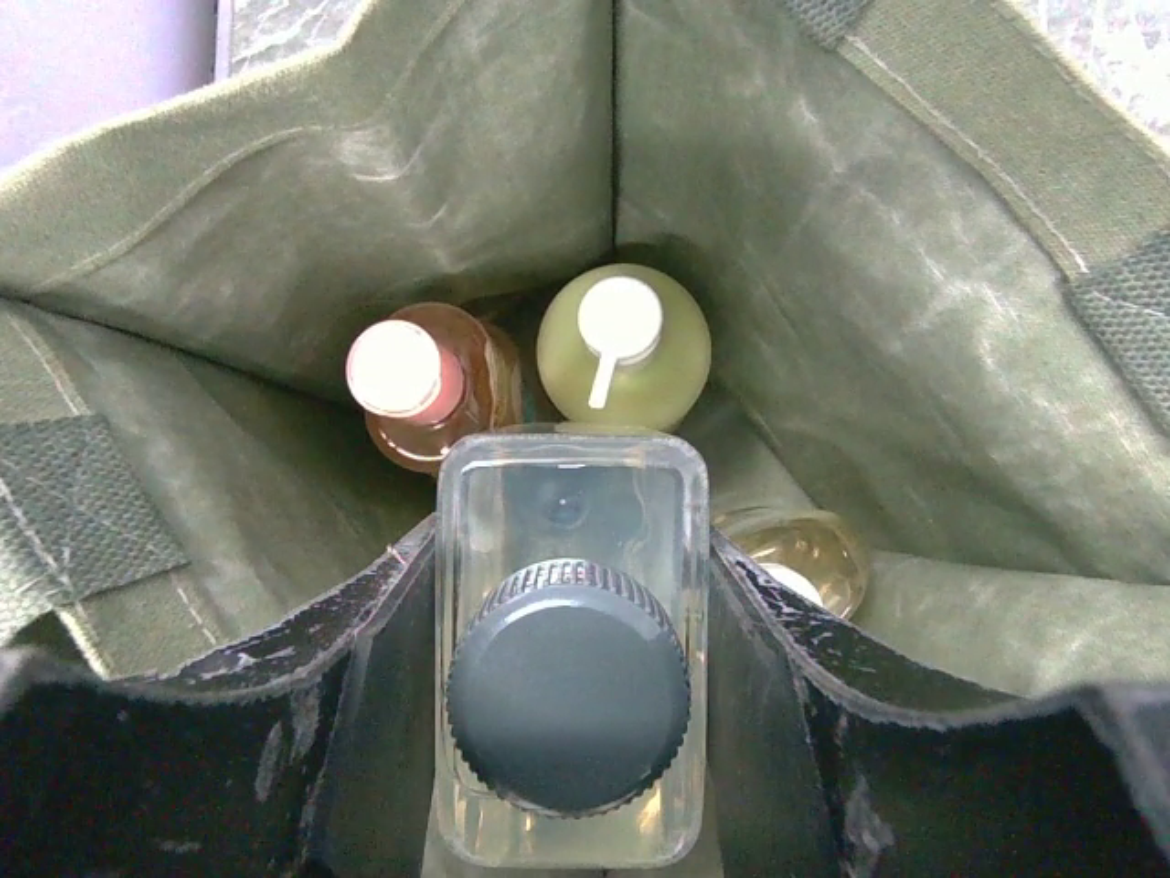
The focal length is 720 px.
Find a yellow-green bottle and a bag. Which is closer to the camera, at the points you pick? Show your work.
Yellow-green bottle: at (624, 342), depth: about 25.6 cm
Bag: at (911, 220), depth: about 17.7 cm
Depths: 17.7 < 25.6
Answer: bag
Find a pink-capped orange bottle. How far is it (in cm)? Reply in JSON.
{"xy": [432, 374], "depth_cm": 22.2}
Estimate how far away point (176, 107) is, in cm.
13.7
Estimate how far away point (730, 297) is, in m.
0.311
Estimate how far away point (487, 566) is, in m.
0.120
